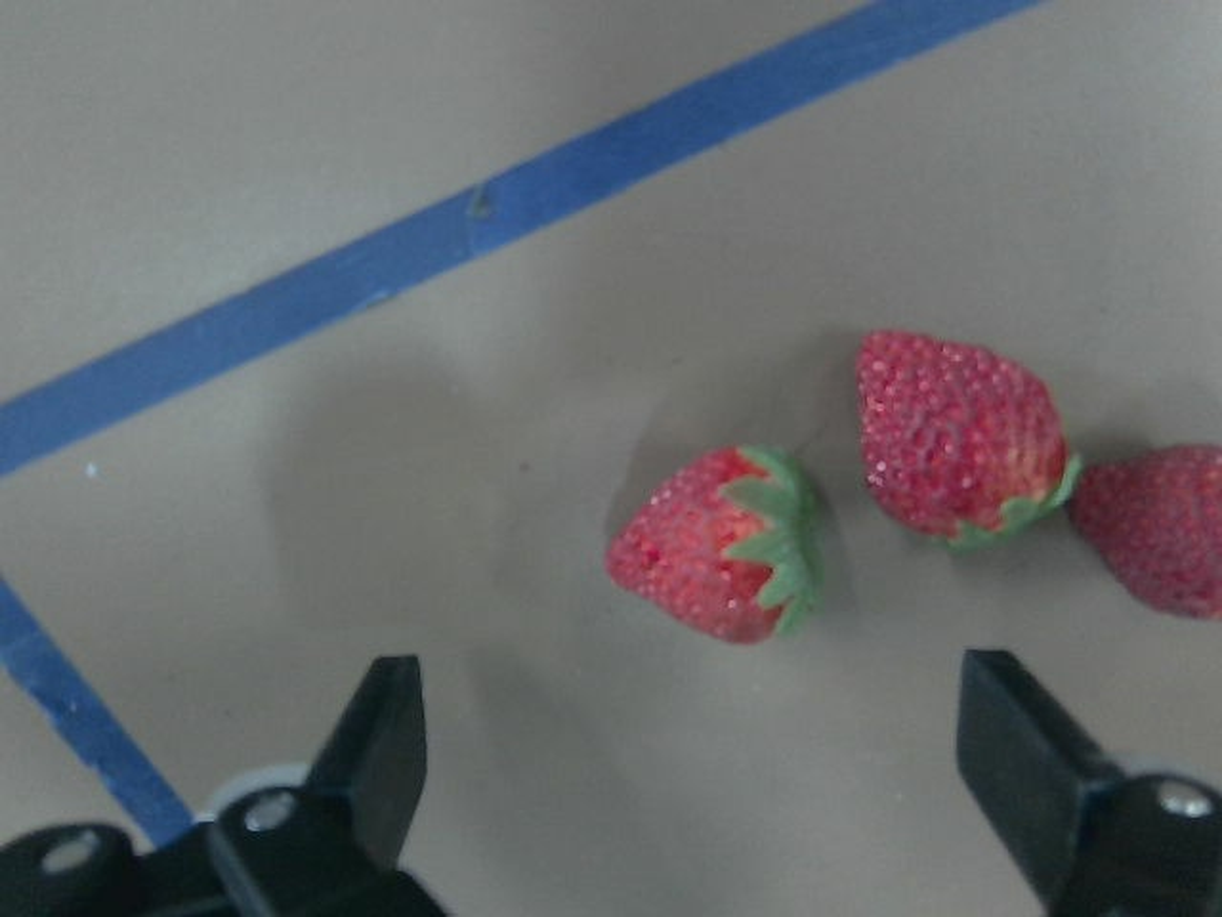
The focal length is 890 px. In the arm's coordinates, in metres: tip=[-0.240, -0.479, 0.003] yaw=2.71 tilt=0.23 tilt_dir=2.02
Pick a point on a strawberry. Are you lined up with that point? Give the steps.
Strawberry: pixel (718, 549)
Going straight down, the gripper lands at: (677, 638)
Offset right in the image ≈ 0.001 m
Offset up in the image ≈ 0.031 m
Image right, in the arm's axes = (cos(yaw), sin(yaw)) = (cos(2.71), sin(2.71)) = (-0.908, 0.418)
Image up, in the arm's axes = (-sin(yaw), cos(yaw)) = (-0.418, -0.908)
Move = offset right × image right + offset up × image up = 0.001 × (-0.908, 0.418) + 0.031 × (-0.418, -0.908) = (-0.014, -0.028) m
New position = tip + move = (-0.240, -0.479) + (-0.014, -0.028) = (-0.254, -0.507) m
Distance to move = √((-0.014)² + (-0.028)²) = 0.031 m
Lined up (within 0.02 m)? 0.031 ≥ 0.02, so no
